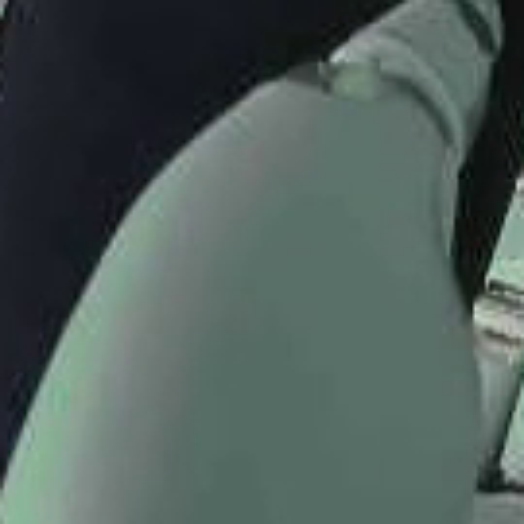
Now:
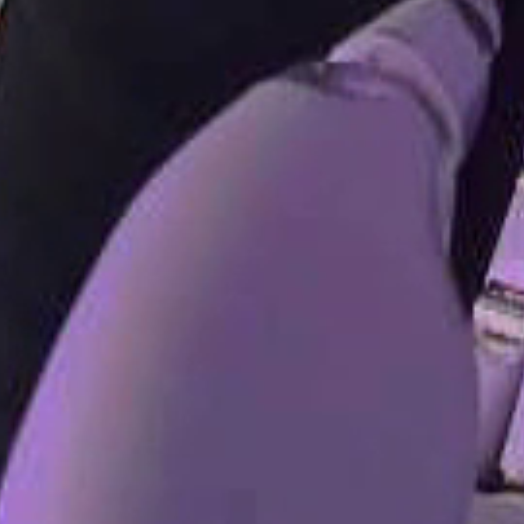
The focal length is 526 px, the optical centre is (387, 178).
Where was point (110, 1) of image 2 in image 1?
[113, 4]
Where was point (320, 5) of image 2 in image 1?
[321, 7]
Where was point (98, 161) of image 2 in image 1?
[102, 164]
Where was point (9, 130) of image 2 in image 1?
[13, 133]
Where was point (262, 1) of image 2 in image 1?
[263, 3]
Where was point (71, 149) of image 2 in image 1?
[75, 152]
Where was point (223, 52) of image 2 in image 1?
[225, 54]
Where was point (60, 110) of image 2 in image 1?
[63, 114]
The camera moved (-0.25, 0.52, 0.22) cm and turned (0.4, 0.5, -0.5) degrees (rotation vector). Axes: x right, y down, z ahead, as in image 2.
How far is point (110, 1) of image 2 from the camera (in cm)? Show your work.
In image 1: (113, 4)
Lens distortion: too large to triangulate
Estimated depth ≈ 82.9 cm
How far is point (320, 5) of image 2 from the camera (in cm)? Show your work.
In image 1: (321, 7)
Lens distortion: too large to triangulate
Estimated depth ≈ 68.8 cm
